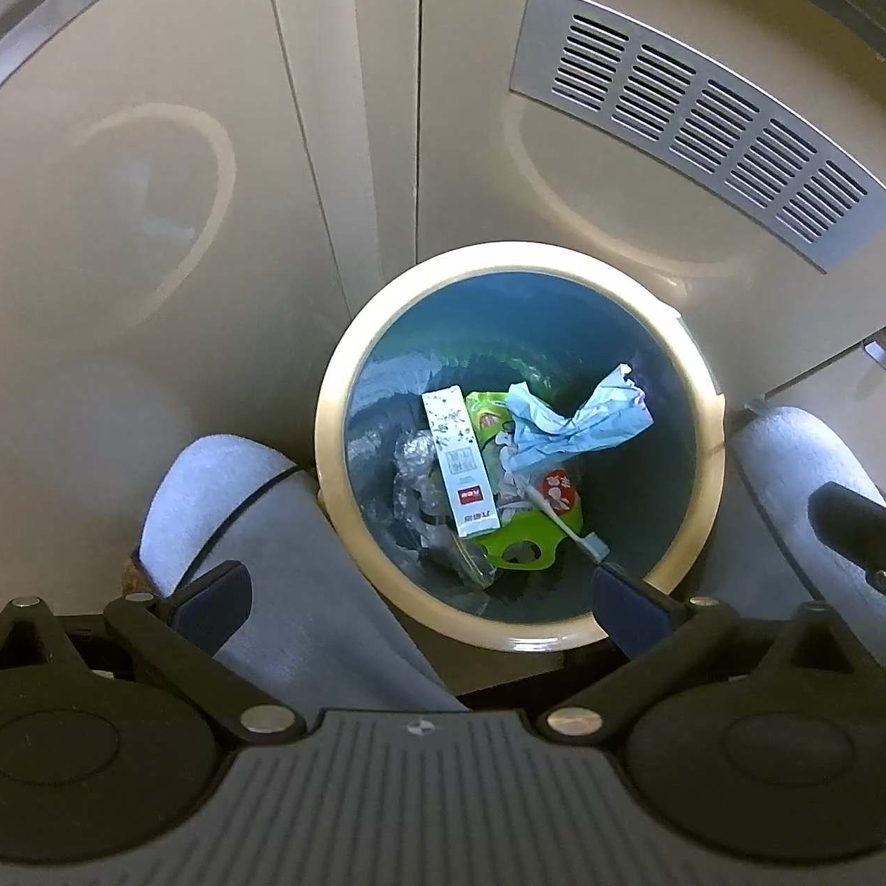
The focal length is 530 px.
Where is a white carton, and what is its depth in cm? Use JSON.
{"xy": [461, 465], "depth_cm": 48.9}
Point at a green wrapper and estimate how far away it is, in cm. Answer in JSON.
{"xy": [524, 545], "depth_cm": 47.2}
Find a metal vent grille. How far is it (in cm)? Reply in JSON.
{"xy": [702, 114], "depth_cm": 21.4}
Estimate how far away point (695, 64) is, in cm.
18.7
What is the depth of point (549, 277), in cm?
36.9
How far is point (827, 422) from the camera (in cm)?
38.0
